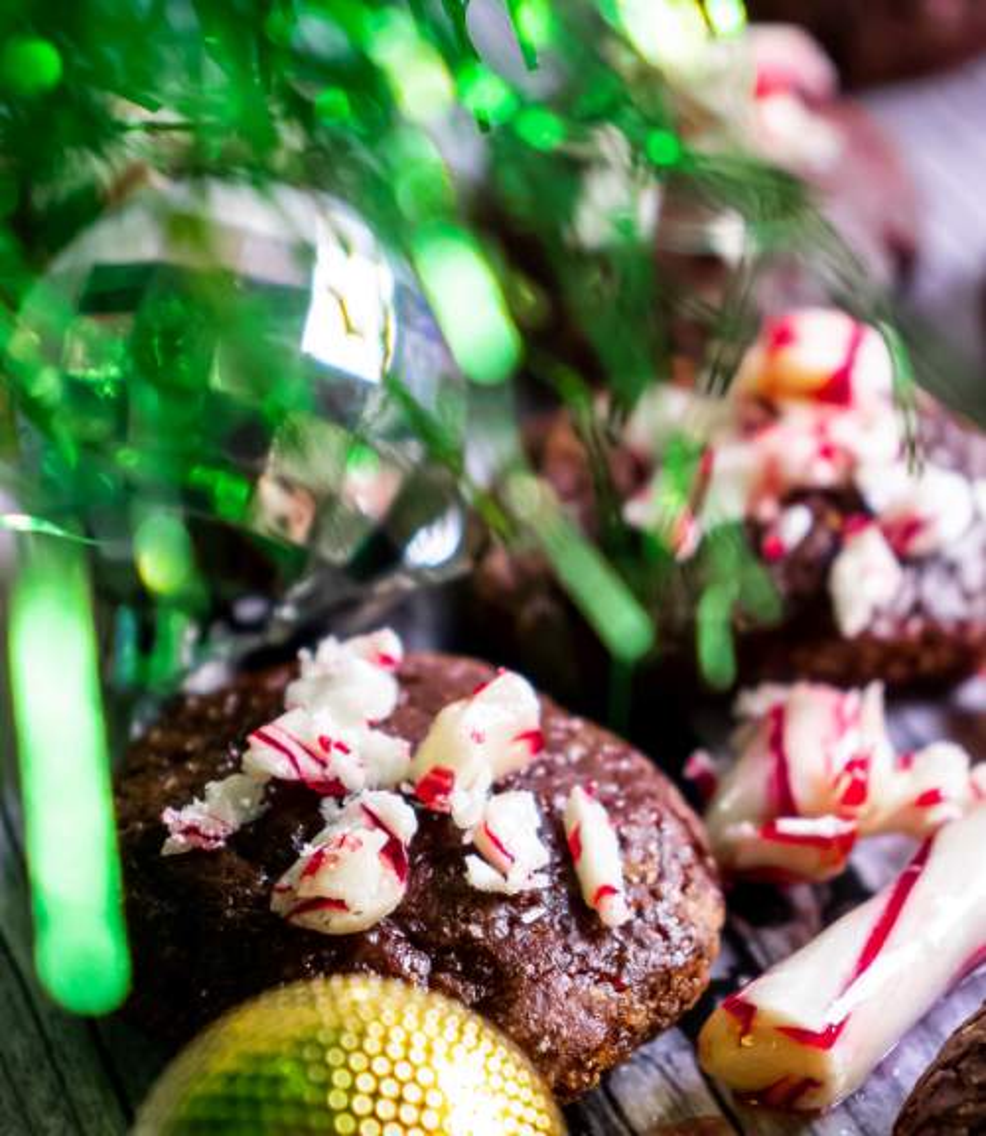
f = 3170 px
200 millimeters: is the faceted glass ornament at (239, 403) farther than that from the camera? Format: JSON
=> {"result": true}
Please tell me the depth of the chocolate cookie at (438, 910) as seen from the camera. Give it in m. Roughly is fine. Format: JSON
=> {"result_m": 0.29}
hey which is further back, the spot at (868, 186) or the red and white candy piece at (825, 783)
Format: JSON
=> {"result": "spot at (868, 186)"}
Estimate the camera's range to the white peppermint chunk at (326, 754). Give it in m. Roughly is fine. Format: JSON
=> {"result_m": 0.29}
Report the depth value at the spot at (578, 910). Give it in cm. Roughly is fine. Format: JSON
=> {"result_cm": 29}
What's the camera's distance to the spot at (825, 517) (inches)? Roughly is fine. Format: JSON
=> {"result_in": 13}
